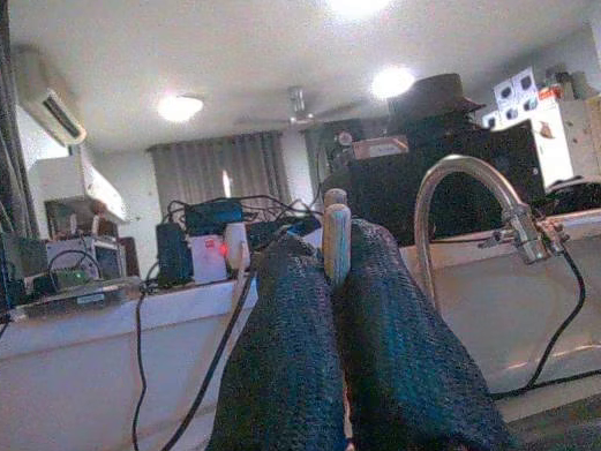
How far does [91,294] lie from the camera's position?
0.469m

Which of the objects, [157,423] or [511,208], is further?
[157,423]

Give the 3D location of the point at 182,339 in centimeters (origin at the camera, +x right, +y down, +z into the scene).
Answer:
(-13.3, 12.9, 52.3)

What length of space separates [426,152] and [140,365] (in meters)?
0.509

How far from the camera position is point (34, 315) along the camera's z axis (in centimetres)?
45.8

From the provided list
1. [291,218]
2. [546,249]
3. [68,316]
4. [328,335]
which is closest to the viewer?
[328,335]

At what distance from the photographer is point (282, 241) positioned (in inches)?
3.73

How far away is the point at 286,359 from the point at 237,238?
51.3 cm

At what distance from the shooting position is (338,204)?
0.082 metres

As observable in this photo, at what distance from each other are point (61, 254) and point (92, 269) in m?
0.065

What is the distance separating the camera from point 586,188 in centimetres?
73.5

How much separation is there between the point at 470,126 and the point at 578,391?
0.414m

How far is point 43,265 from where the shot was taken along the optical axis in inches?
25.89

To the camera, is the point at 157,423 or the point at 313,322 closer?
the point at 313,322

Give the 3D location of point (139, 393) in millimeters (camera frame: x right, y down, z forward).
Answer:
(-178, 186, 509)

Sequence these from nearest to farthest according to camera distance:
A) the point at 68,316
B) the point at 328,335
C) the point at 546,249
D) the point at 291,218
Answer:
the point at 328,335 → the point at 546,249 → the point at 68,316 → the point at 291,218

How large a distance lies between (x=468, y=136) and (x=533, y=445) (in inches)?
16.79

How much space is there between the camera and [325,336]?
0.219 feet

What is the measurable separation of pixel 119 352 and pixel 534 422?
1.611ft

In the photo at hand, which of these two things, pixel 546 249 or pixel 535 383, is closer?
pixel 546 249

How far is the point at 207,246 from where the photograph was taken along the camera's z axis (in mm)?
596

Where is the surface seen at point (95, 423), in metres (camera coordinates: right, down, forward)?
(-0.222, 0.215, 0.499)

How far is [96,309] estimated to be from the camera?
0.481m
